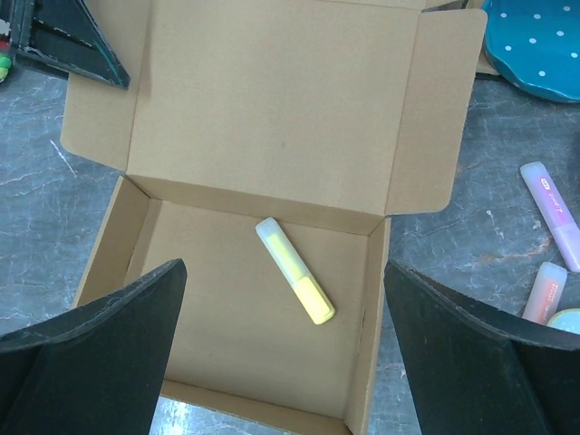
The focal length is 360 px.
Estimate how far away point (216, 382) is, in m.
0.335
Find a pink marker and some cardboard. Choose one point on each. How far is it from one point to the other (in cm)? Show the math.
Pink marker: at (553, 207), depth ≈ 35.1 cm
Cardboard: at (311, 113), depth ≈ 31.7 cm
Difference in the image plane ≈ 25.8 cm
Depth difference = 35.1 - 31.7 = 3.4 cm
Total distance = sqrt(difference in the image plane^2 + depth difference^2) = sqrt(25.8^2 + 3.4^2) = 26.0 cm
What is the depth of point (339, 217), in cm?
33.7
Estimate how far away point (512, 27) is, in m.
0.408
